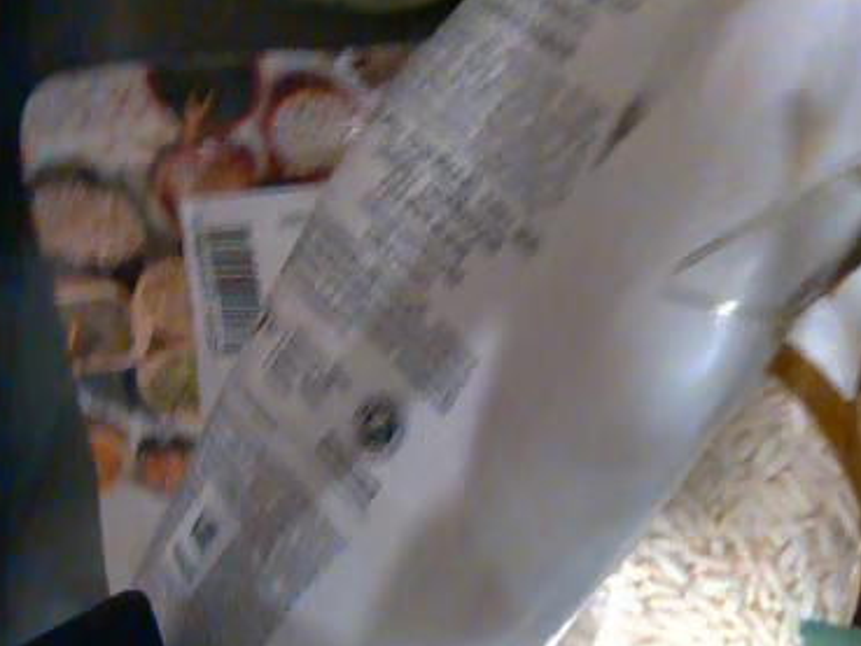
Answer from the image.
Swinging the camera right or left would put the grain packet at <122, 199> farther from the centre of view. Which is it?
right
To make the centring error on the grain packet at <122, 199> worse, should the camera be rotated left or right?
right
